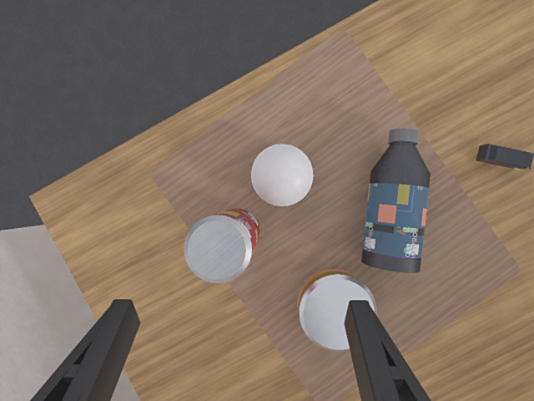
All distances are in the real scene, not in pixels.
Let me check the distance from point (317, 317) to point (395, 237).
~0.12 metres

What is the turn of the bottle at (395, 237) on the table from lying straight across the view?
~84 deg

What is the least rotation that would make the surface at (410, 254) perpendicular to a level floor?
~73 deg

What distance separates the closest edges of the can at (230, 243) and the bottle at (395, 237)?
~0.12 metres

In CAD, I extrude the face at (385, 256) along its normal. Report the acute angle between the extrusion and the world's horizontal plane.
~60 deg

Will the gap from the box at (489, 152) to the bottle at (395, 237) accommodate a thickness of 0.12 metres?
no

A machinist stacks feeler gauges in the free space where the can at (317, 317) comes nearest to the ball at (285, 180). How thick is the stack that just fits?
~0.09 metres

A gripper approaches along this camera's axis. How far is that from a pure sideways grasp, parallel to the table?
~88 deg

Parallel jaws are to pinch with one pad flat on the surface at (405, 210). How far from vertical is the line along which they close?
~3 deg

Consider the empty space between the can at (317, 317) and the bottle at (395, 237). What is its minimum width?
~0.02 metres

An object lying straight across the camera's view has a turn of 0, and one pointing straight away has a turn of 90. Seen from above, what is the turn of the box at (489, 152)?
~12 deg

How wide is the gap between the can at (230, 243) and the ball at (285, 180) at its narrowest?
~0.02 metres

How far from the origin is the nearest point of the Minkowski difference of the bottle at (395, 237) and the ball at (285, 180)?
~0.06 metres

